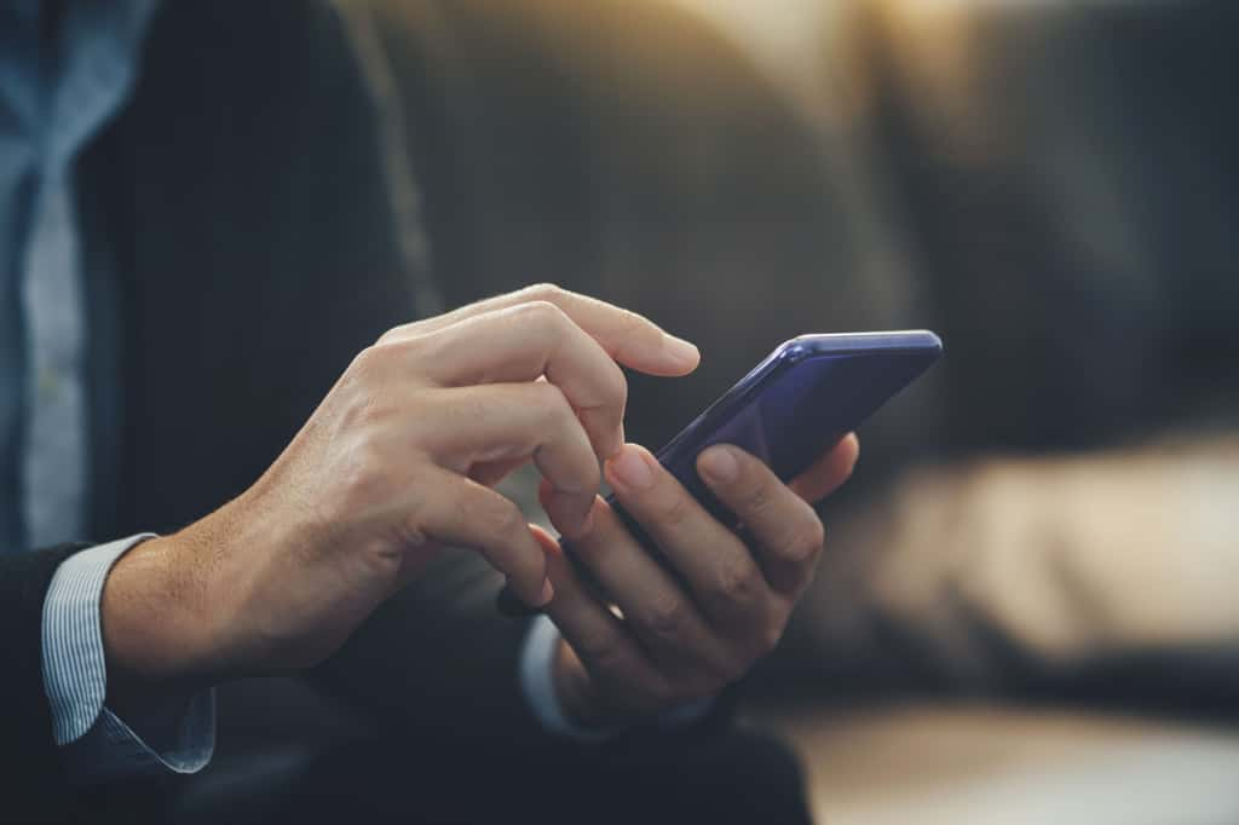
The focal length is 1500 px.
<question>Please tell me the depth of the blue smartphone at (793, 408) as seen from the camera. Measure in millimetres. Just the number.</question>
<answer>418</answer>
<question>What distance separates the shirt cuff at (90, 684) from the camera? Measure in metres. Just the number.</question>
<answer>0.424</answer>
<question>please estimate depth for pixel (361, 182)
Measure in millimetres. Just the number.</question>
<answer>616</answer>
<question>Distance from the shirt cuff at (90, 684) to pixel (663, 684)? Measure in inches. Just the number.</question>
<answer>6.9</answer>
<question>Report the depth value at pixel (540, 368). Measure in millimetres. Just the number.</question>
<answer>408</answer>
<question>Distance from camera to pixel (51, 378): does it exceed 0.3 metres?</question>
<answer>yes</answer>
